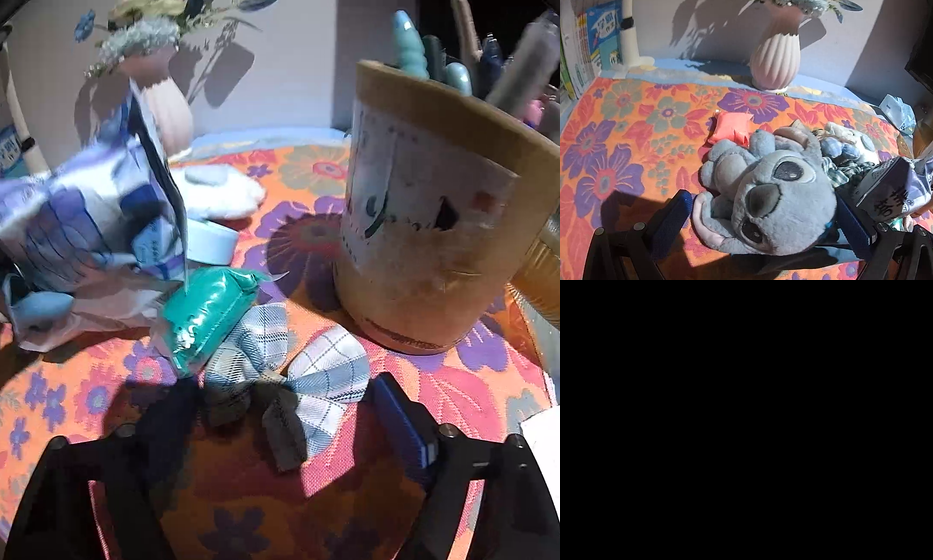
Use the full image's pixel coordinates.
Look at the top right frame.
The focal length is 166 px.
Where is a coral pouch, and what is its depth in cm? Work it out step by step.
Pixel: (731, 128)
Endpoints: (715, 127), (749, 130)
Size in pixels = √((749 - 715)² + (130 - 127)²) = 34 px
Real size ≈ 4.0 cm
Distance from the camera = focal length · real size / size in pixels = 166 · 4.0 / 34 = 19.5 cm
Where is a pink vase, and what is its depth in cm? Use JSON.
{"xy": [776, 62], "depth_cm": 25.1}
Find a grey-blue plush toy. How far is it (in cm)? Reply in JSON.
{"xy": [767, 192], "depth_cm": 8.9}
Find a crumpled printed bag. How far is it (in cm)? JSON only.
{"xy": [894, 187], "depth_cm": 8.3}
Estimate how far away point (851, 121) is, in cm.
29.3
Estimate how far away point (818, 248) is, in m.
0.099
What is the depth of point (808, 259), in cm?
9.9
